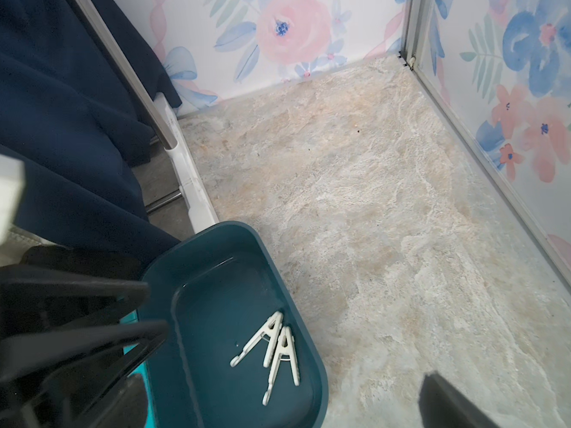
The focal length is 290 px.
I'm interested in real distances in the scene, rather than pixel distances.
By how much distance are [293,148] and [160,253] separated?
0.891ft

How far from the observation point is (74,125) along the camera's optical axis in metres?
0.307

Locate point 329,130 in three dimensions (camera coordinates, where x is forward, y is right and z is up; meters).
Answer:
(0.516, 0.078, 0.138)

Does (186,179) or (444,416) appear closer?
(444,416)

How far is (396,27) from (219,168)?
1.458 feet

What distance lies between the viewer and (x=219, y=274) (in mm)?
400

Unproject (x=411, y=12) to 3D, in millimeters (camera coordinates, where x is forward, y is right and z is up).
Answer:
(546, 236, 349)

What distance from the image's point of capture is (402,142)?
474 mm

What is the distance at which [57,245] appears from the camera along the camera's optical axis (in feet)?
0.985

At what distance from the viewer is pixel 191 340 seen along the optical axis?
36.0 cm

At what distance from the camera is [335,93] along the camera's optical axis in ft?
1.856

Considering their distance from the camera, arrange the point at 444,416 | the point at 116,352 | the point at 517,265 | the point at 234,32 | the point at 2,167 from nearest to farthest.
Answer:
the point at 444,416
the point at 2,167
the point at 116,352
the point at 517,265
the point at 234,32

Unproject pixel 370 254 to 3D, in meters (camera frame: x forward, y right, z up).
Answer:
(0.380, 0.113, -0.051)

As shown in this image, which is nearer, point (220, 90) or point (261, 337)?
point (261, 337)

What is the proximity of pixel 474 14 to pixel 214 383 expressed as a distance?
57.6 centimetres

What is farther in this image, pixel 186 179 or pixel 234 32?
pixel 234 32

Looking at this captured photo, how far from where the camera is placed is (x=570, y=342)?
29.2 cm

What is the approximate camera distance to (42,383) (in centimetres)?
13.2

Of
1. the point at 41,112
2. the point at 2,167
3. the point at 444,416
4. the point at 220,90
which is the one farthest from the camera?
the point at 220,90

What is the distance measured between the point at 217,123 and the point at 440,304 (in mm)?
486

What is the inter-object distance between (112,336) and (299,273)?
256mm

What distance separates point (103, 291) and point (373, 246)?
30.9 cm

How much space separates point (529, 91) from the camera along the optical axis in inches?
13.82
